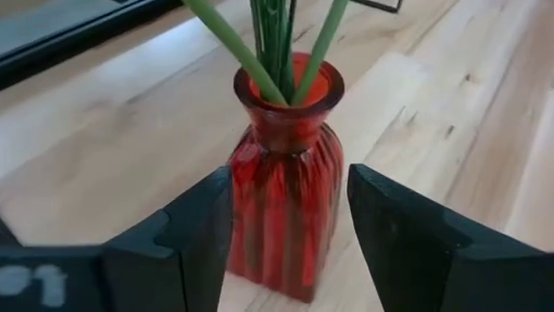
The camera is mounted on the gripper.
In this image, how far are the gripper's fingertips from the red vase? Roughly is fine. 0.02 m
